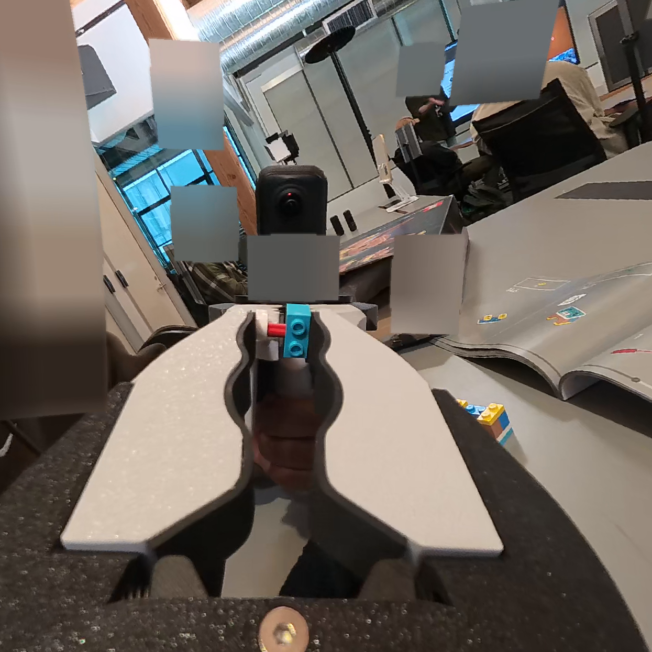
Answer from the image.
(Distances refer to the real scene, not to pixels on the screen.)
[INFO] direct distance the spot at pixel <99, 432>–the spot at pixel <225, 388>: 1.1 in
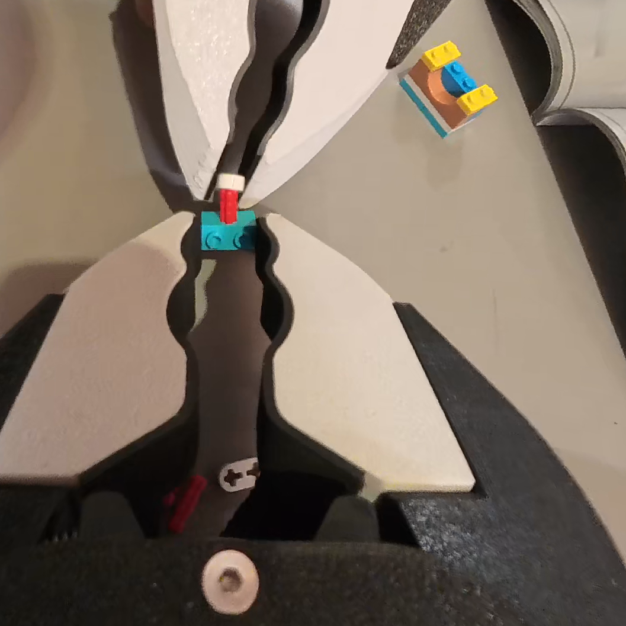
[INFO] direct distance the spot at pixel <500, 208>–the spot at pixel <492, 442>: 6.3 in
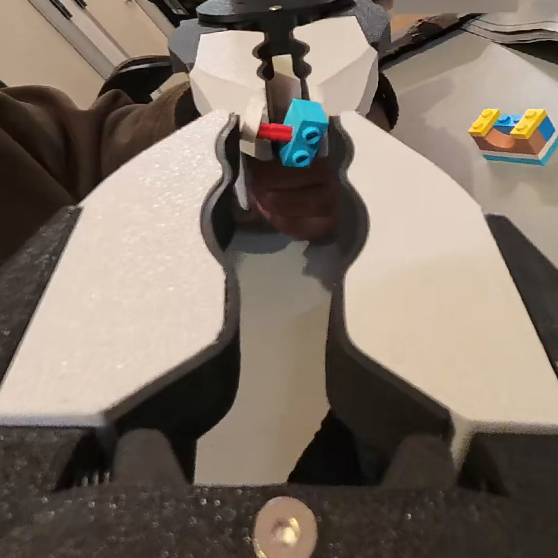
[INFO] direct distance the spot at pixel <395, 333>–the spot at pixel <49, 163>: 14.9 in
